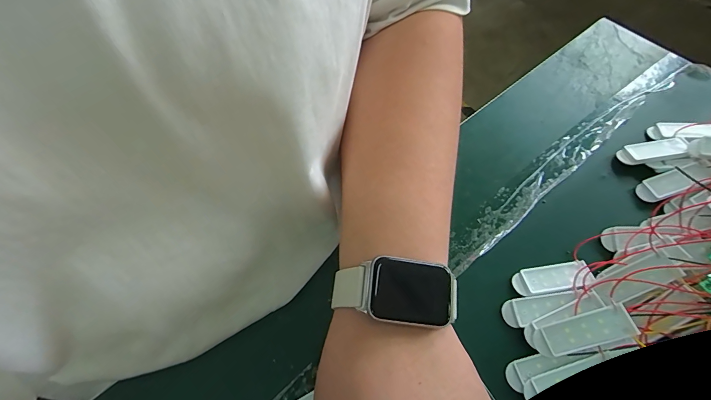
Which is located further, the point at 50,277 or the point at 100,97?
the point at 50,277

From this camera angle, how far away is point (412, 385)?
0.162 m

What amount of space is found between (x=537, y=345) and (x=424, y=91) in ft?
0.608

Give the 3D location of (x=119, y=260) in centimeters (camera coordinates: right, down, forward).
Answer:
(-12.5, 3.2, 18.6)

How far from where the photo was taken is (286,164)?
18.5 cm

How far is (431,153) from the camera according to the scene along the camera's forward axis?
215 mm

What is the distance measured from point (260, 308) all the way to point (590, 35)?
45.8 centimetres

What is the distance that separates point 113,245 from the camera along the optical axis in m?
0.181

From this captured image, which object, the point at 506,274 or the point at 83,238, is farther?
the point at 506,274

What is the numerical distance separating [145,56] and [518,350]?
0.272 metres

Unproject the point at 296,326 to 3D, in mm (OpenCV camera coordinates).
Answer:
(-44, 94, 263)

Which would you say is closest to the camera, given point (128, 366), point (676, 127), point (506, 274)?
point (128, 366)

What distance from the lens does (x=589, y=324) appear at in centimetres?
22.8

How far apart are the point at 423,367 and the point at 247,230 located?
4.93 inches

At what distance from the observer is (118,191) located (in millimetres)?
163

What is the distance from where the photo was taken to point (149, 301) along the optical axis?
8.00 inches

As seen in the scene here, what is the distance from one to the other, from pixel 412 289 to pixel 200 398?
0.169 meters

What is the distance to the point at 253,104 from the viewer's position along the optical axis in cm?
14.9

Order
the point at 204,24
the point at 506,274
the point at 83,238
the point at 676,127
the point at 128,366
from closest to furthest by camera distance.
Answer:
the point at 204,24
the point at 83,238
the point at 128,366
the point at 506,274
the point at 676,127

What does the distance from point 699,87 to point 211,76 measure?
1.574 ft

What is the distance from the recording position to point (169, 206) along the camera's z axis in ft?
0.599

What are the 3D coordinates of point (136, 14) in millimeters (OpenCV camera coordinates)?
(-70, -59, 113)

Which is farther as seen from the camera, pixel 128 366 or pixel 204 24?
pixel 128 366
